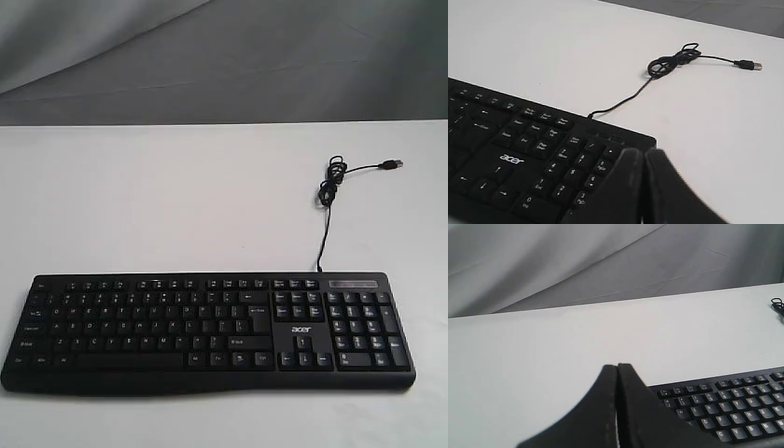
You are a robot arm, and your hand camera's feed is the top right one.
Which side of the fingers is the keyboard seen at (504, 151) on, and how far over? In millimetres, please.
120 millimetres left

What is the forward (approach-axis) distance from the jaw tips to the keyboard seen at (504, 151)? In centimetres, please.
19.6 centimetres

